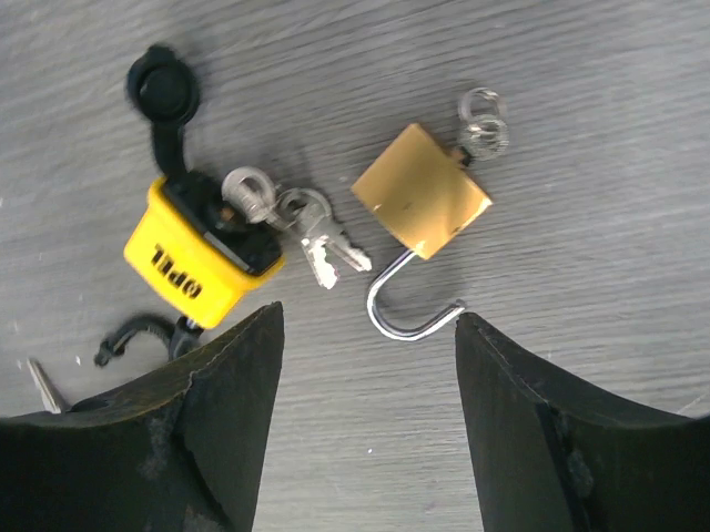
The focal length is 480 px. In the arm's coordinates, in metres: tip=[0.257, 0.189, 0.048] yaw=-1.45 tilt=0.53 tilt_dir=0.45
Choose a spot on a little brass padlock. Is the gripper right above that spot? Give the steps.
Little brass padlock: at (415, 188)
Where the gripper would land: (384, 277)
Error right in the image ≈ 0.013 m
Error up in the image ≈ 0.037 m
Image right, in the arm's axes = (cos(yaw), sin(yaw)) = (cos(-1.45), sin(-1.45)) = (0.121, -0.993)
Image up, in the arm's axes = (-sin(yaw), cos(yaw)) = (0.993, 0.121)
Move = error right · image right + error up · image up = 0.013 · (0.121, -0.993) + 0.037 · (0.993, 0.121) = (0.038, -0.008) m
New position = tip + move = (0.257, 0.189) + (0.038, -0.008) = (0.295, 0.181) m
Distance to move = √(0.038² + (-0.008)²) = 0.039 m
Lined up (within 0.02 m)? 0.039 ≥ 0.02, so no
